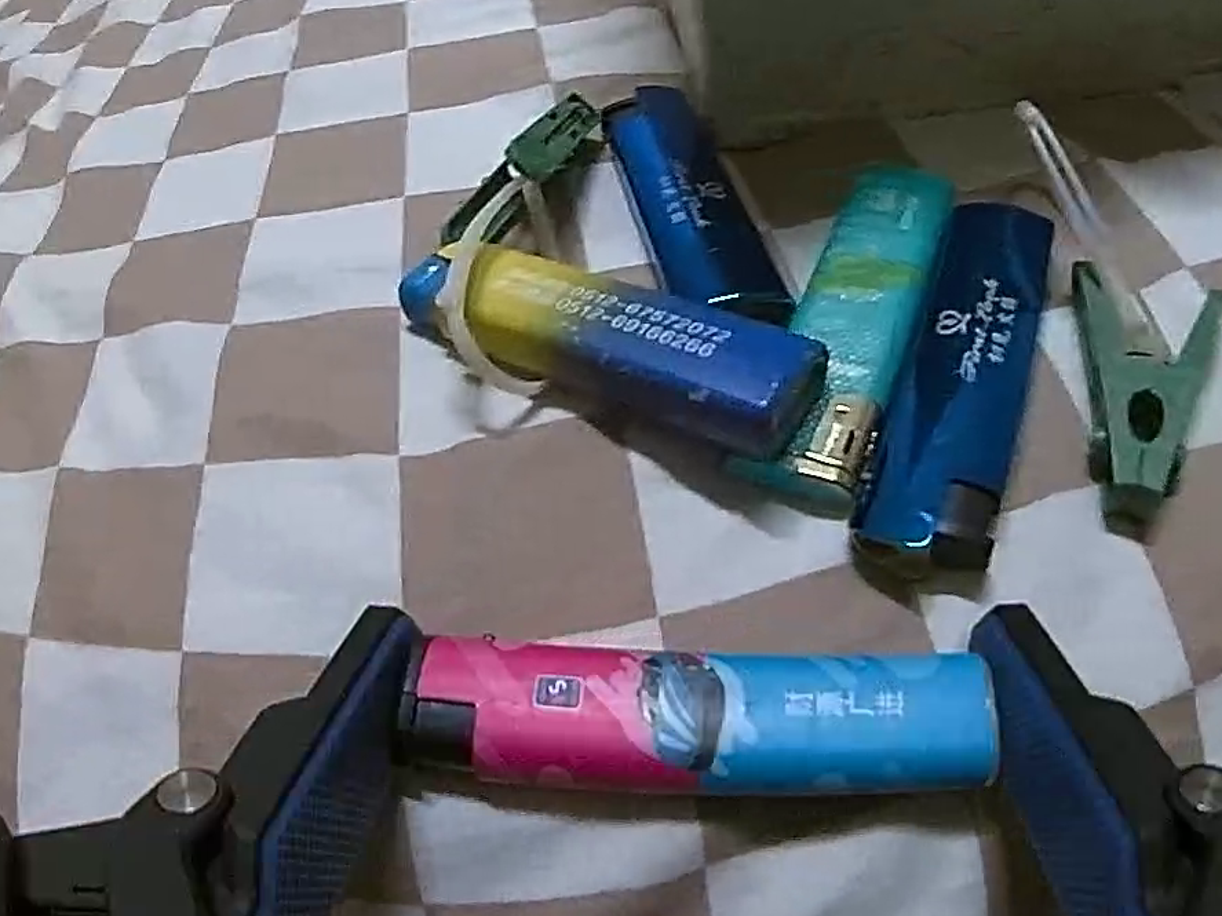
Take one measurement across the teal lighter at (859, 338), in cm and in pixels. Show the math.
True size: about 2.2 cm
Edge pixels: (794, 311), (910, 359)
Apparent size = sqrt((910 - 794)^2 + (359 - 311)^2) = 126 px
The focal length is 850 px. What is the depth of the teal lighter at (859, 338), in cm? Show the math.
Depth = focal length * true size / apparent size = 850 * 2.2 / 126 = 14.8 cm
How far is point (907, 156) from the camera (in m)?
0.183
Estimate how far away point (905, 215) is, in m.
0.159
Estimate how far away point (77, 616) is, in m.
0.118
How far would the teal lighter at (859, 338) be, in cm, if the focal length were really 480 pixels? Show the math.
Depth = focal length * true size / apparent size = 480 * 2.2 / 126 = 8.4 cm
